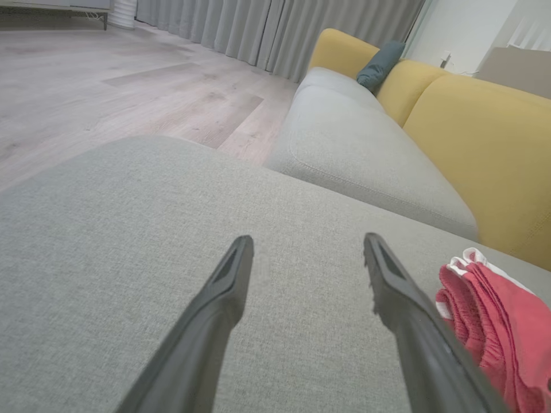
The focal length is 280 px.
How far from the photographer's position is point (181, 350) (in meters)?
0.063

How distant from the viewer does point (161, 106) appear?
1.532 metres

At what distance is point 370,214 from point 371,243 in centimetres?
35.5

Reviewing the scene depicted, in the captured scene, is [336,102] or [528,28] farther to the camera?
[528,28]

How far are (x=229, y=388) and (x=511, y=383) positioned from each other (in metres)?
0.206

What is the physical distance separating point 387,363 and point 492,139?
879 mm

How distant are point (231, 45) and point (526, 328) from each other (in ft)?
12.926

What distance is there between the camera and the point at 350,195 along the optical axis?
2.063ft

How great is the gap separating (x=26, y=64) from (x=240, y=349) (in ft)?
6.233

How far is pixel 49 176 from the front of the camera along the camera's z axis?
317 millimetres

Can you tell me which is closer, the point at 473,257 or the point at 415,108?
the point at 473,257

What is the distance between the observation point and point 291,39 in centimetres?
339.4

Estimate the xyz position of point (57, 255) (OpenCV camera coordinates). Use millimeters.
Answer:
(-168, 38, 228)

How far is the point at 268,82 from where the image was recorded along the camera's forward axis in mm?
2994

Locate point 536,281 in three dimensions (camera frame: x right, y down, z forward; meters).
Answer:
(0.424, 0.122, 0.397)

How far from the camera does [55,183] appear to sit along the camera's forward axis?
0.306 meters

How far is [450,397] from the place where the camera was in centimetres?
4.9

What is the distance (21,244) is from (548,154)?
3.040ft

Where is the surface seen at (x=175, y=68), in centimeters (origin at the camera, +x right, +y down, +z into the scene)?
(-75.5, -105.5, 225.7)

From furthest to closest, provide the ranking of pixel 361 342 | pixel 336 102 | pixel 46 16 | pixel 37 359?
pixel 46 16 > pixel 336 102 > pixel 361 342 > pixel 37 359

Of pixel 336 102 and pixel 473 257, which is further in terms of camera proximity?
pixel 336 102

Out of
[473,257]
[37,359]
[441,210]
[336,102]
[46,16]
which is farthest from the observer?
[46,16]

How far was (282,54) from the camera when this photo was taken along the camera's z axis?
3489 mm
